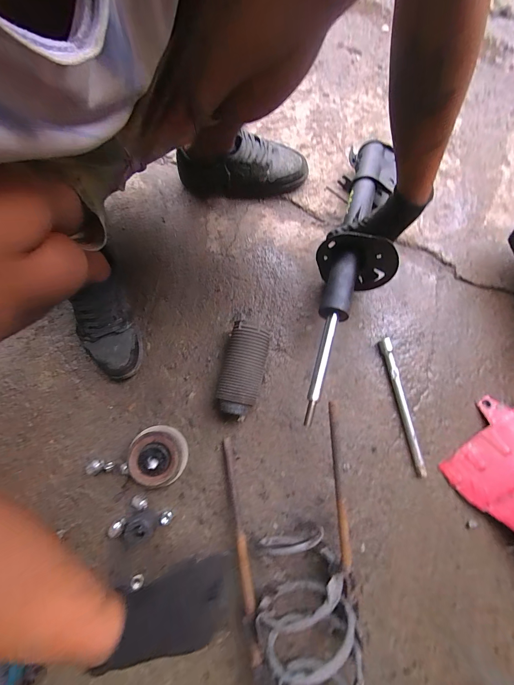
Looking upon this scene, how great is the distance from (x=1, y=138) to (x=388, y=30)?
3.259 ft

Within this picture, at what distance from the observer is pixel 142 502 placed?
47.6 cm

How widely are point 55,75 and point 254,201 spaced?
48.5 cm

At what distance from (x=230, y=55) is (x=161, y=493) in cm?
61.4

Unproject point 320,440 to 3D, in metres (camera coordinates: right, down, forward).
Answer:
(0.117, 0.180, 0.508)

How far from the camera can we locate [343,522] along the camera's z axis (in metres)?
0.432

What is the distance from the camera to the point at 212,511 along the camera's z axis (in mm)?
489

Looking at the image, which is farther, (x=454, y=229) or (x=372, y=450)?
(x=454, y=229)

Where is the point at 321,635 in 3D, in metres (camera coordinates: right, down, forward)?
(0.106, 0.477, 0.450)

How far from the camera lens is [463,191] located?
24.20 inches

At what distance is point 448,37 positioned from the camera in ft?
0.830

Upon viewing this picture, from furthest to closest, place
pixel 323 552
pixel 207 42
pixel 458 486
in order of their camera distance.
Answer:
1. pixel 458 486
2. pixel 323 552
3. pixel 207 42

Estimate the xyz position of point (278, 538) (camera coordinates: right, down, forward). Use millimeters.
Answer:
(36, 333, 471)

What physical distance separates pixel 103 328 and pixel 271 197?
438 mm

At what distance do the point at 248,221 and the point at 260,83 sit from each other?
0.978 feet

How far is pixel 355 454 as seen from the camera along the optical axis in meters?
0.506

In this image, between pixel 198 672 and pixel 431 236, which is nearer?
pixel 198 672

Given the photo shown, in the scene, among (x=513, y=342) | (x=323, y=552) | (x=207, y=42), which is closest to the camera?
(x=207, y=42)

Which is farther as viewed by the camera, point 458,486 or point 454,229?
point 454,229

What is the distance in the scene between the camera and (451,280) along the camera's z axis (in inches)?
22.68

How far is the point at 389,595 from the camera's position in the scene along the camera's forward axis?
1.526ft

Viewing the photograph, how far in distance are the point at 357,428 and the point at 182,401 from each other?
33.4cm

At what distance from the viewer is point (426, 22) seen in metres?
0.255
